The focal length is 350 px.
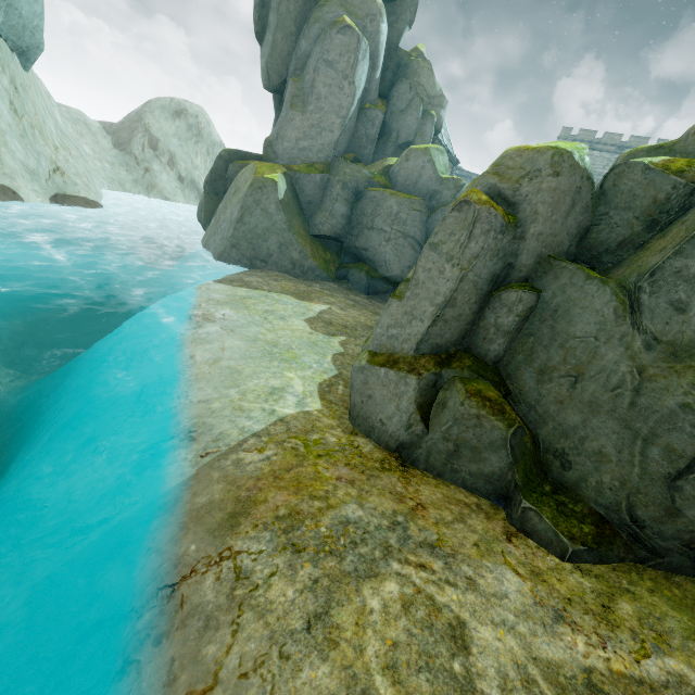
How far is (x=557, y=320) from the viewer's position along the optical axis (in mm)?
5648

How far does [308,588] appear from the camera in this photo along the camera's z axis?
371 centimetres

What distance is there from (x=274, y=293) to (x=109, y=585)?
12.7 m

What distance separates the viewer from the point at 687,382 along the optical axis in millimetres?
4332

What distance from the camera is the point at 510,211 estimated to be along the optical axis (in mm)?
5945

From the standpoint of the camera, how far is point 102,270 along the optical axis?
2248 cm

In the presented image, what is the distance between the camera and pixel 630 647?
142 inches

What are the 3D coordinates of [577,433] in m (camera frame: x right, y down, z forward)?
(3.43, 1.29, 5.19)

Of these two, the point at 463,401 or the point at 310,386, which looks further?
the point at 310,386

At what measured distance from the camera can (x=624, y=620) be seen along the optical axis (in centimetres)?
387

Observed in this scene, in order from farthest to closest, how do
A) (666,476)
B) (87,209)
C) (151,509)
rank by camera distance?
1. (87,209)
2. (151,509)
3. (666,476)

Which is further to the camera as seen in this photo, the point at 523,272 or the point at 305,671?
the point at 523,272

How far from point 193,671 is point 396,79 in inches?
1258

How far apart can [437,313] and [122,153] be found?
52056 mm

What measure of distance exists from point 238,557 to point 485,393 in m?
4.19

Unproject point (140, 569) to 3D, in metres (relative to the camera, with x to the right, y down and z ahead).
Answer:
(-2.56, 2.75, 4.30)

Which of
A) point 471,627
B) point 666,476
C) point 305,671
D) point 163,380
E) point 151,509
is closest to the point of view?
point 305,671

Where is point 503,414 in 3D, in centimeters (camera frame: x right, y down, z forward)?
(235, 101, 524)

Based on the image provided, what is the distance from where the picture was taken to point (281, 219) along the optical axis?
772 inches

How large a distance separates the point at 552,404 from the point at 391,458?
2.79m

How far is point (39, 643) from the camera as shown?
3.91 meters

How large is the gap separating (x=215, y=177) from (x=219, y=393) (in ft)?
75.7

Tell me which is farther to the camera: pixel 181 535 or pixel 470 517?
pixel 470 517
